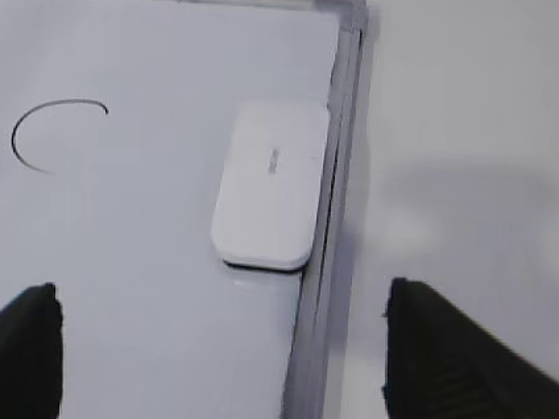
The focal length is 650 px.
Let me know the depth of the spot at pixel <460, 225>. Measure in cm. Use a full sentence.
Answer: The spot at pixel <460, 225> appears at a camera distance of 40.2 centimetres.
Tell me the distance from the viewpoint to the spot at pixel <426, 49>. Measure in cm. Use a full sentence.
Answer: The spot at pixel <426, 49> lies at roughly 49.6 centimetres from the camera.
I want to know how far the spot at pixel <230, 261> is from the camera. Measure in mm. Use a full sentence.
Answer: The spot at pixel <230, 261> appears at a camera distance of 376 millimetres.
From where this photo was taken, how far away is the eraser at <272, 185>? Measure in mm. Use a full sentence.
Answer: The eraser at <272, 185> sits 402 millimetres from the camera.
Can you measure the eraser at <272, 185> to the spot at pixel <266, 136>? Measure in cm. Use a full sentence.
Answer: The eraser at <272, 185> and the spot at pixel <266, 136> sit about 4.4 centimetres from each other.
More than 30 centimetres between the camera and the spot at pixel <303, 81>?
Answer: Yes.
